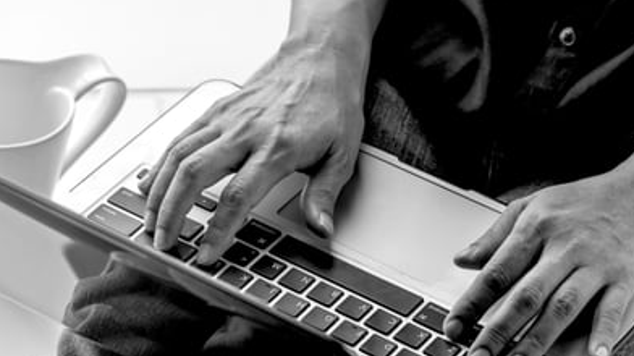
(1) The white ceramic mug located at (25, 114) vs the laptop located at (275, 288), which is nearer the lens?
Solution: laptop
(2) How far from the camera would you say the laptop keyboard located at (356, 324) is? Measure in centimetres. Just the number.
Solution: 111.2
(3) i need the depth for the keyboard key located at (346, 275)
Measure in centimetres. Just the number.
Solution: 113.8
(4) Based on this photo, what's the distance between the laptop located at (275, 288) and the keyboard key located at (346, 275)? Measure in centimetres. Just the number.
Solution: 3.5
